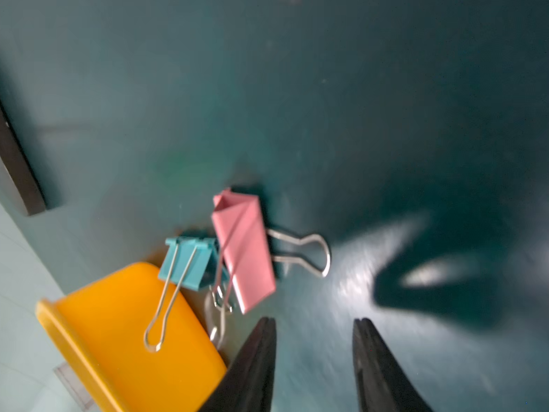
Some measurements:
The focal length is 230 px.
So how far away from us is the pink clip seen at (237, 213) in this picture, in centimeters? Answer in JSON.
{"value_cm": 11}

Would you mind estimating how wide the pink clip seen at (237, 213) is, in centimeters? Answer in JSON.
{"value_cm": 2}

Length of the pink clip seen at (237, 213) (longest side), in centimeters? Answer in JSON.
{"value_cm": 6}

